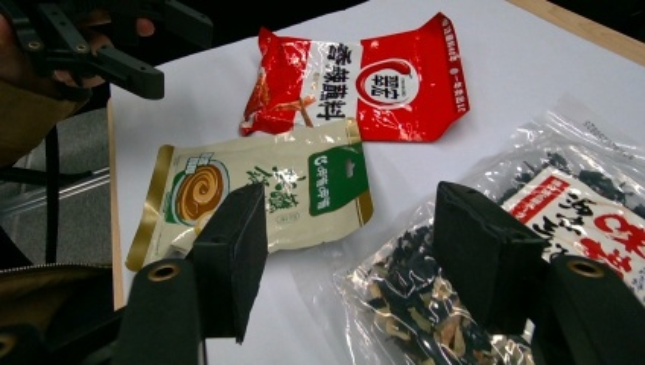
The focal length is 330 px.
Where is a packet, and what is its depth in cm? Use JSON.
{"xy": [385, 79], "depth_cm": 34.5}
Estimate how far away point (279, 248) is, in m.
0.224
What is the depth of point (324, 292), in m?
0.218
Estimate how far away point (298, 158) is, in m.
0.294
